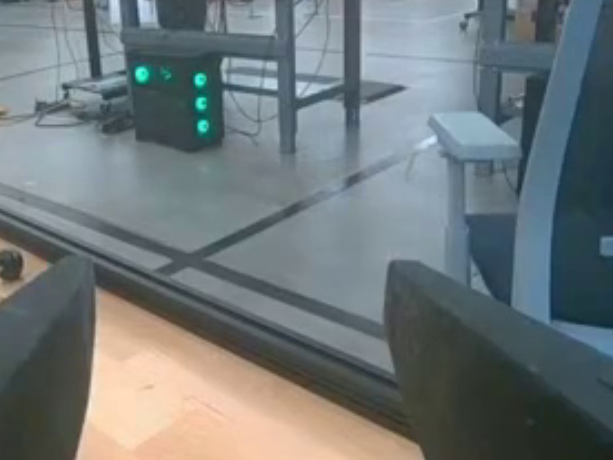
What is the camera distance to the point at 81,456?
35.5 centimetres

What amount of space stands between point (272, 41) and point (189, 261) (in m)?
1.34

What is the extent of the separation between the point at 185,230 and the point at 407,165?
110.1 cm

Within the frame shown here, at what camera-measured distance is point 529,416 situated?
0.07 m

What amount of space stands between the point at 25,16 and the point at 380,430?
5.34 metres

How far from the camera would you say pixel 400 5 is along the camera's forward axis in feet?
17.49

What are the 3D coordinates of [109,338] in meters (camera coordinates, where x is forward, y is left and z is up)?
(0.456, 0.127, -0.070)

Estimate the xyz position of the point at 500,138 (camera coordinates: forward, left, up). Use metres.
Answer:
(1.225, -0.302, 0.148)

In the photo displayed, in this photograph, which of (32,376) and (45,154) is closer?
(32,376)

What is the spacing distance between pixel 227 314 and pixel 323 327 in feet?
5.18

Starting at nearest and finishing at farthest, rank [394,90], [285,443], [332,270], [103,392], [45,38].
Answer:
[285,443], [103,392], [332,270], [394,90], [45,38]

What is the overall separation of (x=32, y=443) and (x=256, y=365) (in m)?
0.36

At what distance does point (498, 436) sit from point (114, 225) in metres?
2.68

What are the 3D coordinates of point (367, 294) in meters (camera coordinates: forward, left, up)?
(2.205, -0.166, -0.186)

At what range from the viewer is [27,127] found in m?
3.93

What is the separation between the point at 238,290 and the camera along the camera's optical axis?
2.21 metres

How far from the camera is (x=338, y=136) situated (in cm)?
364.5

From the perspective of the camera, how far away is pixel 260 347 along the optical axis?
435mm

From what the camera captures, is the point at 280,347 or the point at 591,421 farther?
the point at 280,347

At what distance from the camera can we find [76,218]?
2.72m

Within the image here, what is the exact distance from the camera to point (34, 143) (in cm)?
365.1

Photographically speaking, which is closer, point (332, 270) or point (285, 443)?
point (285, 443)

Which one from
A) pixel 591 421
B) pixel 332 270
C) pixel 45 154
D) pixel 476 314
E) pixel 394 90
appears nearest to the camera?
pixel 591 421
